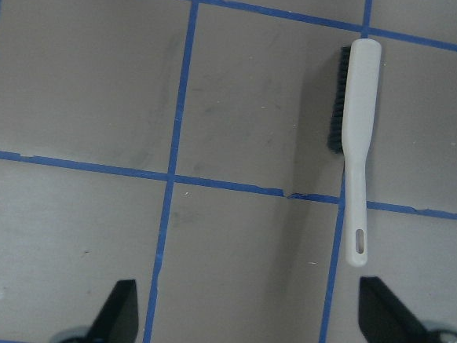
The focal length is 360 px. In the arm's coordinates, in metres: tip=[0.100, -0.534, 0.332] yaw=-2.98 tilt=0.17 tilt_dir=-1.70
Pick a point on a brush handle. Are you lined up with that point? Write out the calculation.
Brush handle: pixel (363, 74)
Where the gripper would land: (217, 214)
Offset right in the picture ~ 0.187 m
Offset up in the picture ~ 0.179 m
Picture right, in the arm's axes = (cos(yaw), sin(yaw)) = (cos(-2.98), sin(-2.98)) = (-0.987, -0.161)
Picture up, in the arm's axes = (-sin(yaw), cos(yaw)) = (0.161, -0.987)
Move = offset right * picture right + offset up * picture up = 0.187 * (-0.987, -0.161) + 0.179 * (0.161, -0.987) = (-0.156, -0.207) m
Goal = tip + move = (0.100, -0.534) + (-0.156, -0.207) = (-0.056, -0.741) m
Length of the move = sqrt((-0.156)**2 + (-0.207)**2) = 0.259 m
Lined up (within 0.02 m)? 0.259 >= 0.02, so no
